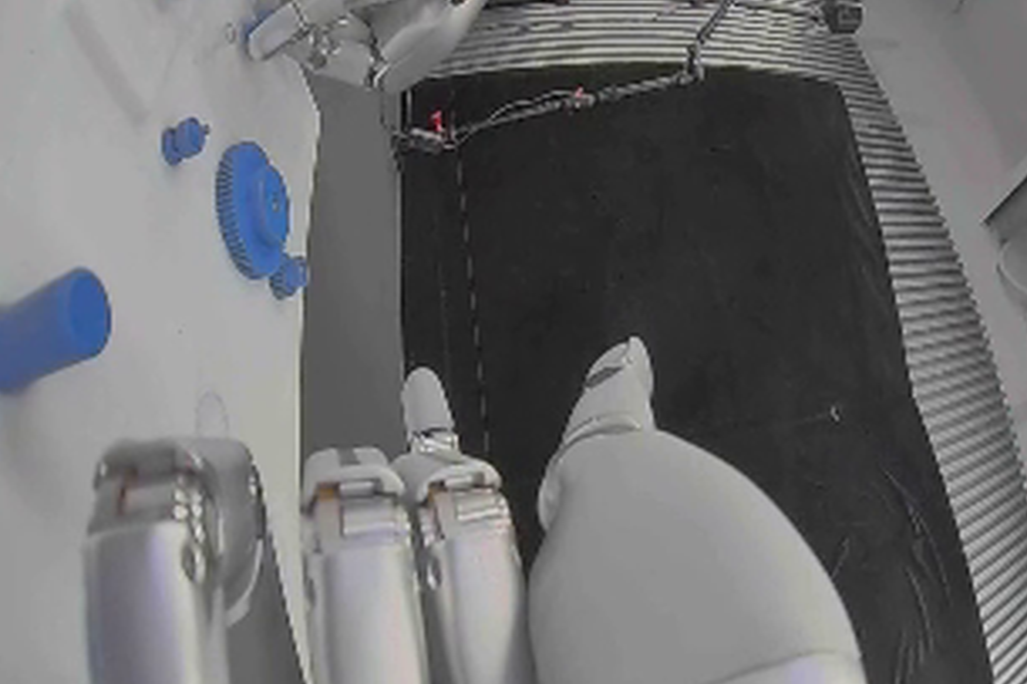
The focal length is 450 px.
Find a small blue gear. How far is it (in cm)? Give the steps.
Pixel: (254, 200)
Edge pixels: (252, 143), (252, 277)
Span in the image = 277 − 143 = 134 px
True span ≈ 6.2 cm
Depth = focal length × true span / span in the image = 450 × 6.2 / 134 = 20.8 cm
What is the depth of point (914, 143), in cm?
135.6
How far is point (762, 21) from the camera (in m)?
1.287
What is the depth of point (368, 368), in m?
0.457
